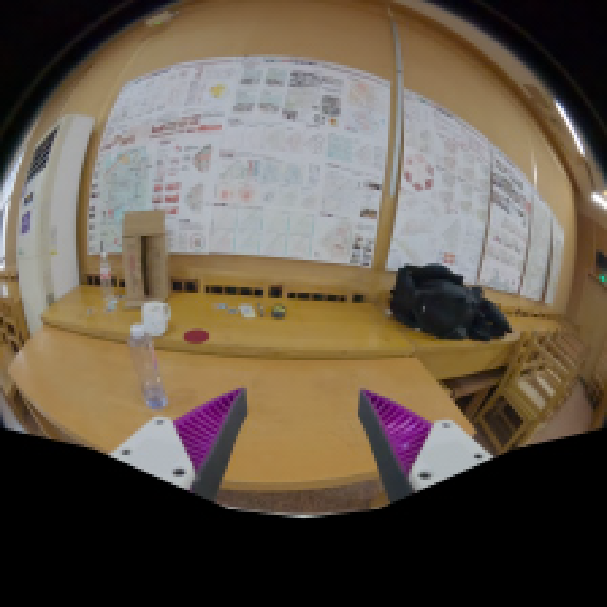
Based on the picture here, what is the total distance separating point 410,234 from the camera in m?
1.200

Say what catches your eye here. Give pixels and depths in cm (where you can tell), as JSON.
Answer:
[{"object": "white cup", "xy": [155, 323], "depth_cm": 65.9}, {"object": "wooden table", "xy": [285, 394], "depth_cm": 63.3}, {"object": "black bag", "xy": [448, 299], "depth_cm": 89.5}, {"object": "clear plastic bottle", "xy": [150, 375]}, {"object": "wooden ledge", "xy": [299, 326], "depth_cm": 92.7}, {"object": "cardboard box", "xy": [142, 256], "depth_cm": 87.8}]

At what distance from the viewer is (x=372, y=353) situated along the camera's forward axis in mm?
847

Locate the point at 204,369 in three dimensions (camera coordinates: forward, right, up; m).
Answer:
(0.668, -0.306, -0.207)

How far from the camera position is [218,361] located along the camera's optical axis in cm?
71.6

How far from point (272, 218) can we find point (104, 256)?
0.850m

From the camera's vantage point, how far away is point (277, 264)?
45.84 inches

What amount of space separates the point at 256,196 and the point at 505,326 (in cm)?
156.2

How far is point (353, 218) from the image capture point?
44.14 inches

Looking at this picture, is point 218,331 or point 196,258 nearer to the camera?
point 218,331

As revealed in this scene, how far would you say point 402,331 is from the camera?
100.0cm

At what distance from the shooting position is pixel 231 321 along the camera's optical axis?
88.9cm

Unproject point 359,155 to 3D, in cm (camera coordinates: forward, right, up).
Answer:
(100.0, 27.6, 73.6)

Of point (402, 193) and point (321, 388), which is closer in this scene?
point (321, 388)

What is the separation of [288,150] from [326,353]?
915 mm

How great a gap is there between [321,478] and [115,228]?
1417 millimetres

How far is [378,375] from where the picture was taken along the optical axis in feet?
2.500

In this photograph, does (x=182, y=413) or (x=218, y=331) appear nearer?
(x=182, y=413)
